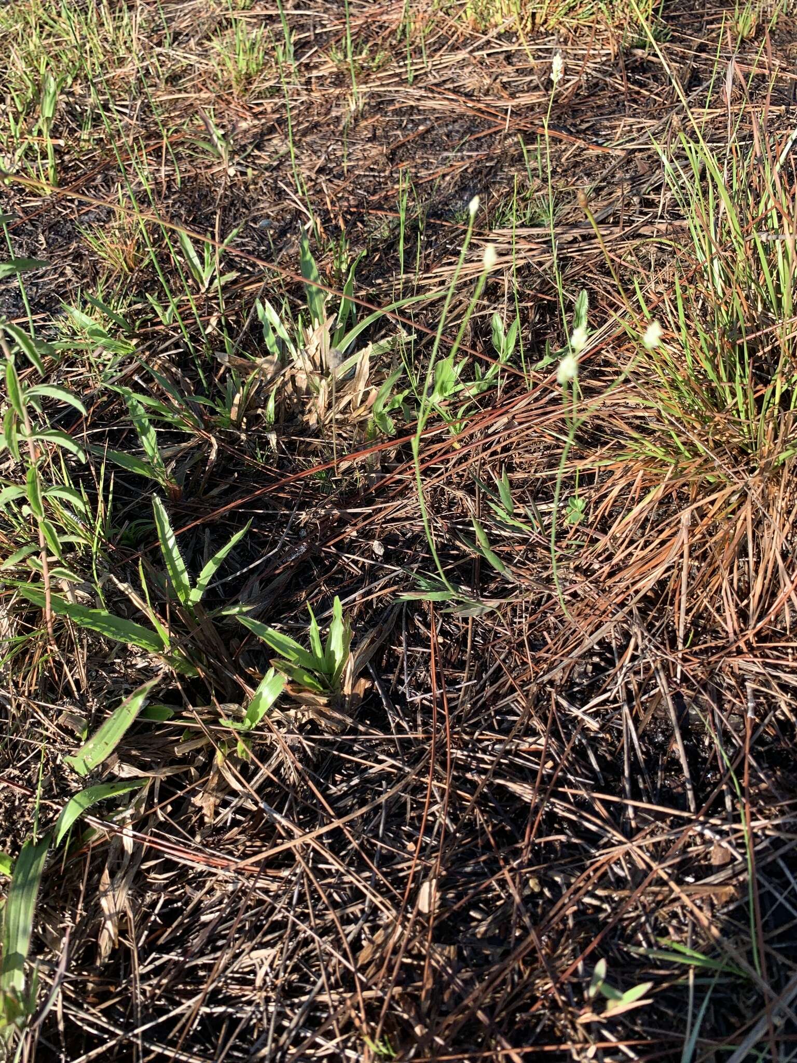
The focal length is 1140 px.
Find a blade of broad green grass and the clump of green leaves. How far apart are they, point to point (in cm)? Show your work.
Blade of broad green grass: pixel (106, 626), depth ~ 92.5 cm
Clump of green leaves: pixel (313, 659), depth ~ 91.9 cm
Difference across the image ~ 17.0 cm
Depth difference = 92.5 - 91.9 = 0.6 cm
Total distance = sqrt(difference across the image**2 + depth difference**2) = sqrt(17.0**2 + 0.6**2) = 17.0 cm
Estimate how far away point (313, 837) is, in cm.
86.2
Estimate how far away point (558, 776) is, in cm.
87.4
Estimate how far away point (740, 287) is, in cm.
96.4
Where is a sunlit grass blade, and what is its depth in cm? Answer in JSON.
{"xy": [171, 553], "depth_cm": 95.8}
